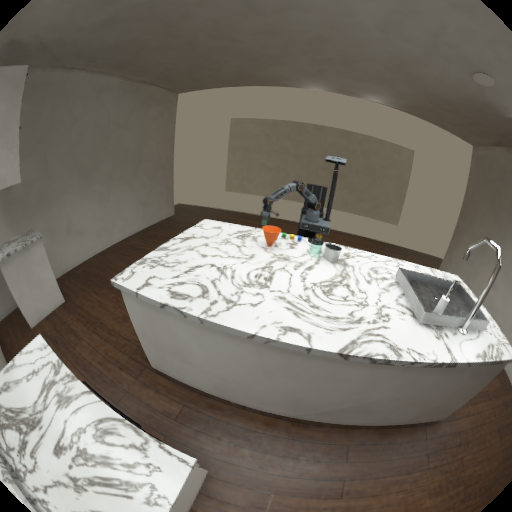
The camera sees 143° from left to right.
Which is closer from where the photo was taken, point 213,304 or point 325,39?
point 213,304

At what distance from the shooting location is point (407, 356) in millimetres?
638

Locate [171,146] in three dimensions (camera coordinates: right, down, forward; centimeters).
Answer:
(-191.4, -248.0, 392.3)

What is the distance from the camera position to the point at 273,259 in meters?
1.31

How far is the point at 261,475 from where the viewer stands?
72.3cm

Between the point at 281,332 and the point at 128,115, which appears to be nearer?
the point at 281,332

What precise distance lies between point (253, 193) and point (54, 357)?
7792 millimetres

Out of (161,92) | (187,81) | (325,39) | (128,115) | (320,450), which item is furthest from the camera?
(161,92)

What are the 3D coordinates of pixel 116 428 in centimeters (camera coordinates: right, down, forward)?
(-42.1, 52.1, 35.7)

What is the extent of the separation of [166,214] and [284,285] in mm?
4261

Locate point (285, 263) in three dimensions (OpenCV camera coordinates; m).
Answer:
(0.185, 0.047, 1.276)

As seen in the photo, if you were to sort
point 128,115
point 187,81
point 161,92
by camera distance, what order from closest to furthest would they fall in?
point 128,115 → point 187,81 → point 161,92

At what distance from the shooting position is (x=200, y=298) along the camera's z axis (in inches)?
35.62

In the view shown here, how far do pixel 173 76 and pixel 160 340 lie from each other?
12.951 ft

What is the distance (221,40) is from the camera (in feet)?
4.59

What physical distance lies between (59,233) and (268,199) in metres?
2.92

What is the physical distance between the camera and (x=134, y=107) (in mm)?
2530

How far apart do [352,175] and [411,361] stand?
718.3 cm

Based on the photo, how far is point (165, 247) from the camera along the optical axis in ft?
4.31

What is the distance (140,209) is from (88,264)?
62.86 inches

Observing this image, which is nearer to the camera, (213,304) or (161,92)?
(213,304)

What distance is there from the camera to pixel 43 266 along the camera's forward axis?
1366mm

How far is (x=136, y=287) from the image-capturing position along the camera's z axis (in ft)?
2.96
